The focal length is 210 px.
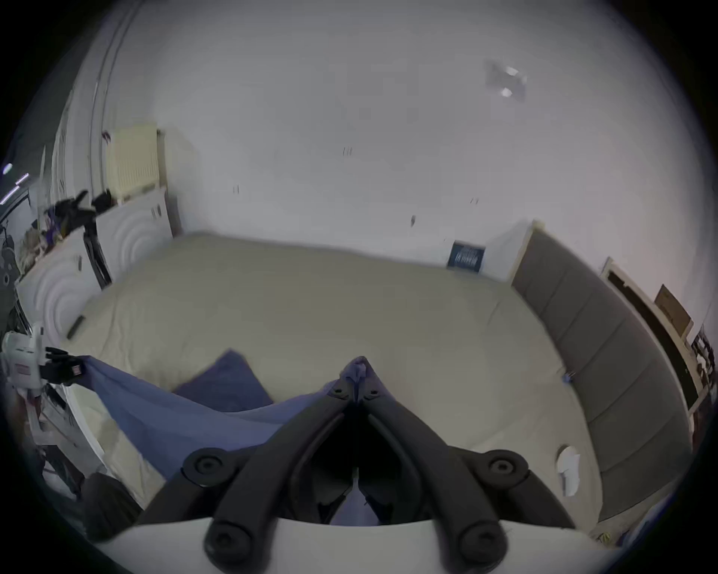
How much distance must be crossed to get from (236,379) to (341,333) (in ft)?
1.105

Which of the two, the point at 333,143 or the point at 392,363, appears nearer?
the point at 392,363

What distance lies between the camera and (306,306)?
2.439ft

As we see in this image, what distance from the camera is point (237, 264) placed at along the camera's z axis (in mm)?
966

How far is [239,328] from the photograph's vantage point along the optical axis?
59.7 centimetres

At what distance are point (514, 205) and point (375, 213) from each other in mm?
693

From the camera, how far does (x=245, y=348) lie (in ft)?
1.766

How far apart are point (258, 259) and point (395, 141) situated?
34.76 inches

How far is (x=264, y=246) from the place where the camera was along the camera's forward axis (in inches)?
45.62

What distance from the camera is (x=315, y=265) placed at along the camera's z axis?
1.028 metres

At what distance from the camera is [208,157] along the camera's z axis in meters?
0.943

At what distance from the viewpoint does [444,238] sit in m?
0.953

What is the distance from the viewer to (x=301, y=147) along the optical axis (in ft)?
2.837

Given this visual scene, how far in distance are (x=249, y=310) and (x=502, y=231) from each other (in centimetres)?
115.9

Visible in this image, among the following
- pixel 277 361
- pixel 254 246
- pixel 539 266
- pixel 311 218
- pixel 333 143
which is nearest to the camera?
pixel 277 361

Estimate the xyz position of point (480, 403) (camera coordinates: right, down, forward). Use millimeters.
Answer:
(312, 296, 435)

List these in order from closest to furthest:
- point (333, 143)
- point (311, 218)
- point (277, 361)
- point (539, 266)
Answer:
point (277, 361)
point (539, 266)
point (333, 143)
point (311, 218)

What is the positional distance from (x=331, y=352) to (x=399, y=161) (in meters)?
0.826

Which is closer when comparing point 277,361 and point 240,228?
point 277,361

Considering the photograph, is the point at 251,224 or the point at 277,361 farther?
the point at 251,224

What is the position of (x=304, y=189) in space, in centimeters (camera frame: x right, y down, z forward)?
(-27.4, -49.1, 97.1)

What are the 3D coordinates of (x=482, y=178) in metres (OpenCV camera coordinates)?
(0.563, -0.499, 0.780)

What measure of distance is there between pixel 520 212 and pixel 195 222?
2.016 metres
